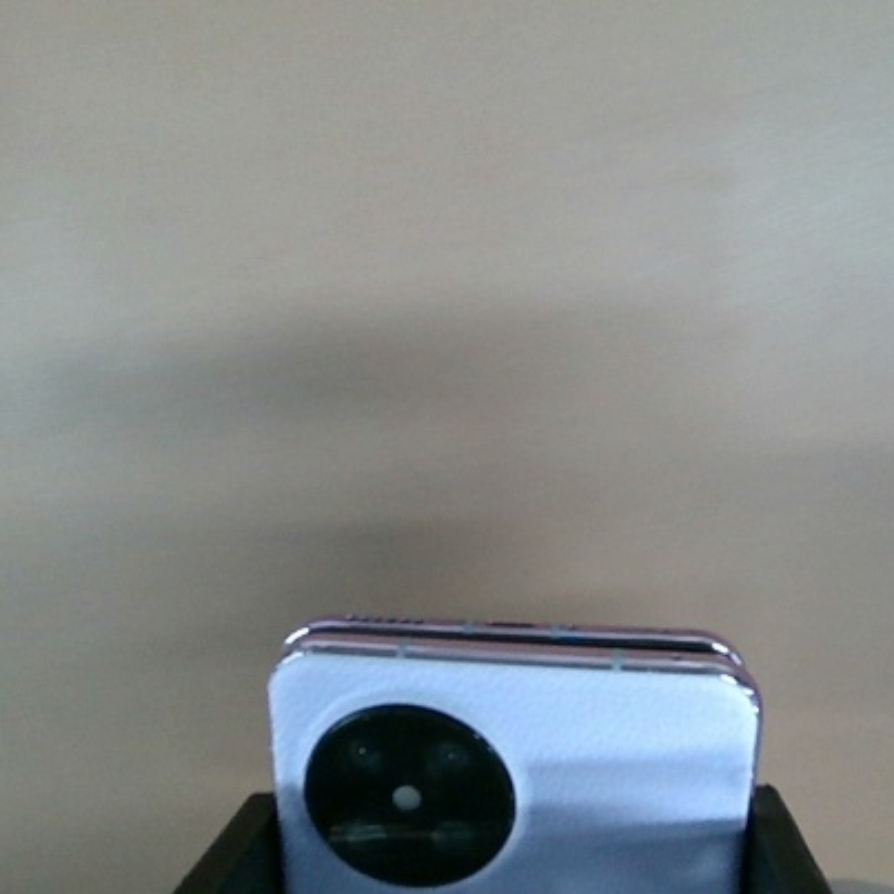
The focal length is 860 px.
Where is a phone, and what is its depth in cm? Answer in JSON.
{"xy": [513, 797], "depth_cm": 12.9}
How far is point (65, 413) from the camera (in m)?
0.280
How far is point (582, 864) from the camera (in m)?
0.132
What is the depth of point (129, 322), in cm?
27.3
